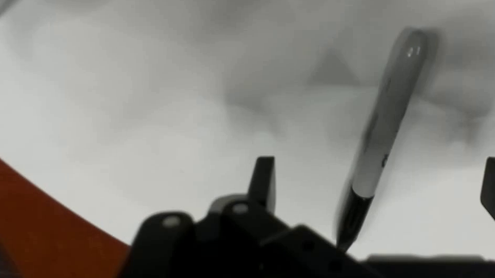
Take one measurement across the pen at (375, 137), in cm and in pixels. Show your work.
Physical span ≈ 1.4 cm
Edge pixels: (364, 134), (392, 144)
Span in the image = √((392 - 364)² + (144 - 134)²) = 30 px
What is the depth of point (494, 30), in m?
0.15
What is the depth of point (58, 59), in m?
0.17
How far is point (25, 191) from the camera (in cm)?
123.8
